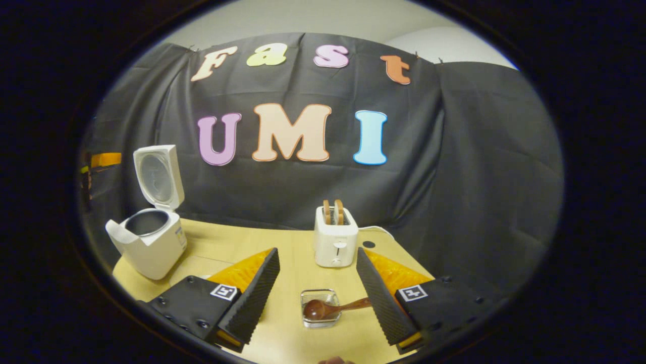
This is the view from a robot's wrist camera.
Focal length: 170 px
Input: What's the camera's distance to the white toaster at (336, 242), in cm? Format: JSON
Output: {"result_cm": 42.1}
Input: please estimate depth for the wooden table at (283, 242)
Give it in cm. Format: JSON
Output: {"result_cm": 58.4}
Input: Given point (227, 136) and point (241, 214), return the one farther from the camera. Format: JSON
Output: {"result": "point (241, 214)"}
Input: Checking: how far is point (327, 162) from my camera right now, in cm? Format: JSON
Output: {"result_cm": 73.9}
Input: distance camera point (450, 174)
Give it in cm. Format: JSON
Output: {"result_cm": 66.7}
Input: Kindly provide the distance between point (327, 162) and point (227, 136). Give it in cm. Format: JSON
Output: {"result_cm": 51.7}
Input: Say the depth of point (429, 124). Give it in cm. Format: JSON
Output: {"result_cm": 70.3}
